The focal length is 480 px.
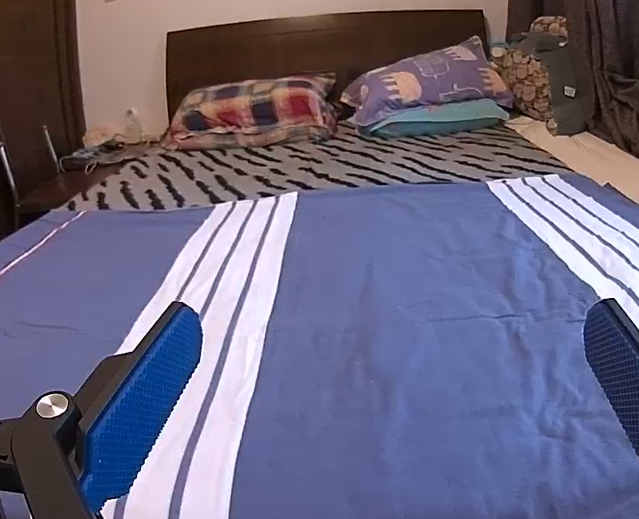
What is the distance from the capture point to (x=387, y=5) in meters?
1.896

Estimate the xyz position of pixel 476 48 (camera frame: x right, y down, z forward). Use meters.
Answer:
(0.666, -0.898, 1.812)

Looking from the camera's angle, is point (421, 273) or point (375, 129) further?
point (375, 129)

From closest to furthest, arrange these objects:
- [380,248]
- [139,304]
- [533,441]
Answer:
[533,441] → [139,304] → [380,248]

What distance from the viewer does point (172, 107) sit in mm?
2061

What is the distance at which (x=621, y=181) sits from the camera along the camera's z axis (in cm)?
100.4

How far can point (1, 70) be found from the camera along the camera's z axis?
1.533 m

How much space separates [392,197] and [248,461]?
29.70 inches

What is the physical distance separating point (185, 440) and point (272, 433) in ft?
0.281

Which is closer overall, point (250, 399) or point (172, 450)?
point (172, 450)

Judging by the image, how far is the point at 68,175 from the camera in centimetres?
185.3

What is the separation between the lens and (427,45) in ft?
6.230

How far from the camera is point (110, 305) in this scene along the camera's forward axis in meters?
0.701

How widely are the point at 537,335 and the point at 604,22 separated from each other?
121.7cm

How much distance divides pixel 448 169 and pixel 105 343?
39.19 inches

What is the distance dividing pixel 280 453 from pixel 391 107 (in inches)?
58.25

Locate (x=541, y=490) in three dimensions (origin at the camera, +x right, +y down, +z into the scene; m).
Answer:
(0.170, 0.198, 0.328)

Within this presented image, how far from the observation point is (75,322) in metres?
0.651

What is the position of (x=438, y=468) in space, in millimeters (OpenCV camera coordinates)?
(93, 181, 369)

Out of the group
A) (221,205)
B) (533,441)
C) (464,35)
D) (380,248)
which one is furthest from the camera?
(464,35)

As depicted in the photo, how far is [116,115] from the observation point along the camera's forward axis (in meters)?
2.206

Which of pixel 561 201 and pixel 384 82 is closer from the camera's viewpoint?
pixel 561 201

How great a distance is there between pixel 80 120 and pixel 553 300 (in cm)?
238.7
